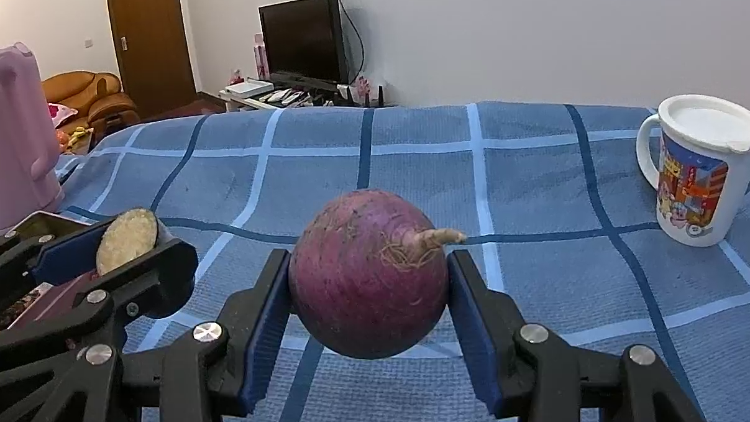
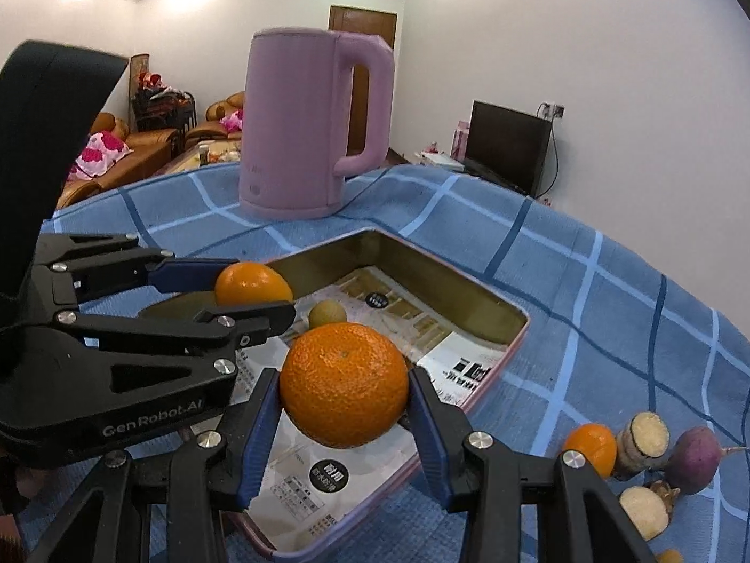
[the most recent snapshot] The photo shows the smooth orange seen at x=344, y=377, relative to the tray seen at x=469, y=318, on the left.
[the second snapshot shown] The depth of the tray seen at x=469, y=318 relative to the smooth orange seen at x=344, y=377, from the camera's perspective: farther.
